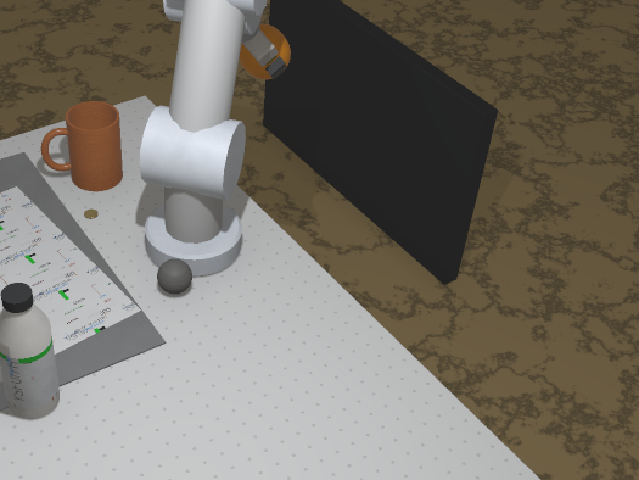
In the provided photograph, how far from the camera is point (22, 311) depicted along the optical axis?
0.952m

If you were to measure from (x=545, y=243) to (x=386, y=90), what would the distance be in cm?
60.9

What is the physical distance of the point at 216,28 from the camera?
110.9cm

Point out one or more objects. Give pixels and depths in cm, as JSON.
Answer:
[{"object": "mug", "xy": [90, 148], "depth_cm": 129.1}, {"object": "ball", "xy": [174, 275], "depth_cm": 117.3}]

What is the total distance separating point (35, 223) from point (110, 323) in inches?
8.30

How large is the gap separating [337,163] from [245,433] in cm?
165.1

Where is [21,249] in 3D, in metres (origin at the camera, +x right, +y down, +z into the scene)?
(-0.376, 0.011, 1.234)

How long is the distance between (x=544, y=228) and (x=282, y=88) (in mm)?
799

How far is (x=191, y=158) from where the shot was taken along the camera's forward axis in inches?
44.49

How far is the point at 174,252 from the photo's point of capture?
3.960 ft

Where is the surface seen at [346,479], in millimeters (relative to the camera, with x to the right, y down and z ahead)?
(28, 246, 1019)

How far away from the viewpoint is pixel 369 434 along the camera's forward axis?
1.066 metres

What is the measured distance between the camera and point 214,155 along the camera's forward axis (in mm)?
1127

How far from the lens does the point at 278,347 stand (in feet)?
3.773

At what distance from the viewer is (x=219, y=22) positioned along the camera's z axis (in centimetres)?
110.8
